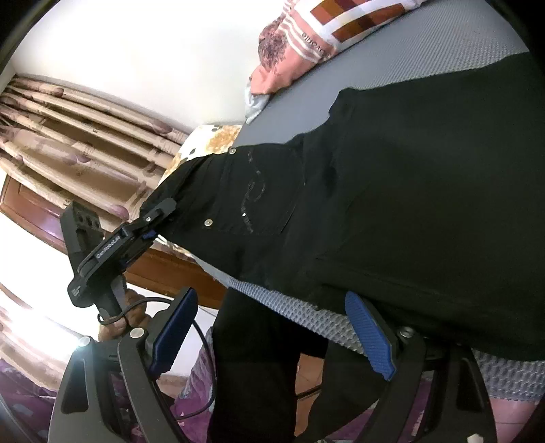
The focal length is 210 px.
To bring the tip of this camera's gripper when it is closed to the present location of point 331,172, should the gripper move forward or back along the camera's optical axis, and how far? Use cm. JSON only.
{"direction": "forward", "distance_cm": 5.1}

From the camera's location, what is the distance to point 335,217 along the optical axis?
0.165 meters

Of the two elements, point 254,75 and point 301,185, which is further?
point 254,75

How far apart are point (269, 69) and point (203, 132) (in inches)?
22.00

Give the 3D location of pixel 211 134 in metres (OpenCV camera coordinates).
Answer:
(-0.281, -0.453, 0.879)

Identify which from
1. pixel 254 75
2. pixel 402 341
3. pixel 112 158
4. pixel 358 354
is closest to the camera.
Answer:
pixel 402 341

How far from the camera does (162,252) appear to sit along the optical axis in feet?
3.821

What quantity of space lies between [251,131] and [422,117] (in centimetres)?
57.2

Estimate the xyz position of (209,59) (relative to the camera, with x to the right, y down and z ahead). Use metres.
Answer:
(-0.233, -0.652, 0.570)

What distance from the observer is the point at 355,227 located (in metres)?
0.143

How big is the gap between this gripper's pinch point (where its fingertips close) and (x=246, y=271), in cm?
11.1

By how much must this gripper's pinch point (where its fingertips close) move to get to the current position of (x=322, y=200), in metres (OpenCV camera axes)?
(0.045, -0.064, 0.052)

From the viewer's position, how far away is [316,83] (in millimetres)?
346

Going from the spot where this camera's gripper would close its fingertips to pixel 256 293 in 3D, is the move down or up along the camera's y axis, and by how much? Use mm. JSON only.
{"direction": "down", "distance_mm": 38}

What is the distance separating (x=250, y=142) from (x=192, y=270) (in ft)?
3.228

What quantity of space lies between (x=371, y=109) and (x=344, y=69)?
21.1 cm

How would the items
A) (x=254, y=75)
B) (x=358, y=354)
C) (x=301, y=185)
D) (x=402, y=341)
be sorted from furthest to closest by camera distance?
(x=254, y=75), (x=301, y=185), (x=358, y=354), (x=402, y=341)

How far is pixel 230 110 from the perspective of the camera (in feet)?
2.821

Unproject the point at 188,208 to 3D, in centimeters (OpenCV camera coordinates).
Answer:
(-10.9, -3.0, 25.9)

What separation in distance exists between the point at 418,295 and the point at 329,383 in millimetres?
100

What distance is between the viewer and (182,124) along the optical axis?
41.56 inches

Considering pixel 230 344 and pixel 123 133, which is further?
pixel 123 133

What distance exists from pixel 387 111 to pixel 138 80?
1.177 m

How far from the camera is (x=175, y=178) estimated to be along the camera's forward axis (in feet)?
0.890

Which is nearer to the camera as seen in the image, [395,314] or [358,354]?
[395,314]

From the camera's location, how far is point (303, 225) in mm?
197

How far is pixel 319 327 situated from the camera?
0.153 m
